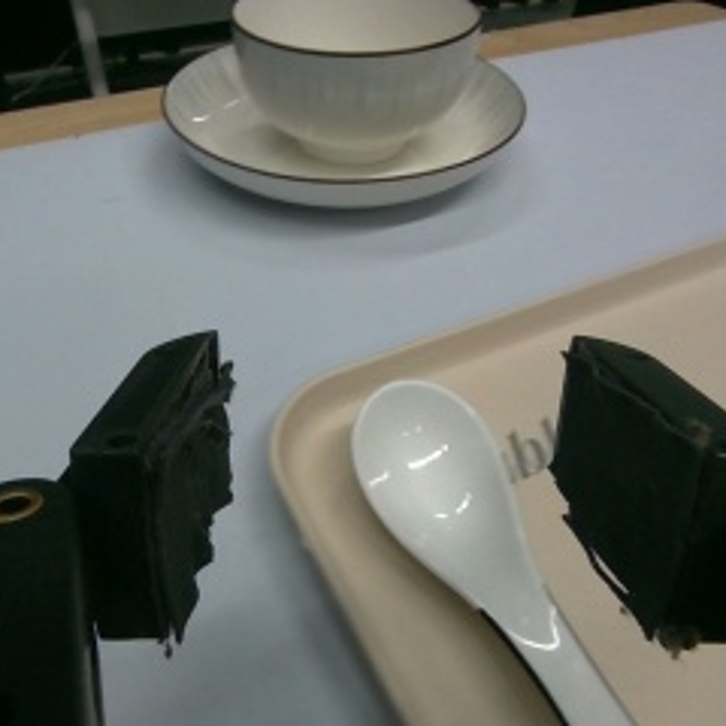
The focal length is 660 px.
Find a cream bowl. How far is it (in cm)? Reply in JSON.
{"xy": [358, 68], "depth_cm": 26.2}
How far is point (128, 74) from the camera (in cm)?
198.0
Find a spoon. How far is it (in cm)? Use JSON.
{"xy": [425, 449], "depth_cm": 20.9}
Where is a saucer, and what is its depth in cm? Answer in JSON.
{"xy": [237, 143], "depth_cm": 34.0}
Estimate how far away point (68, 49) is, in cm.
169.7
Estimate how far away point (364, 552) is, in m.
0.185
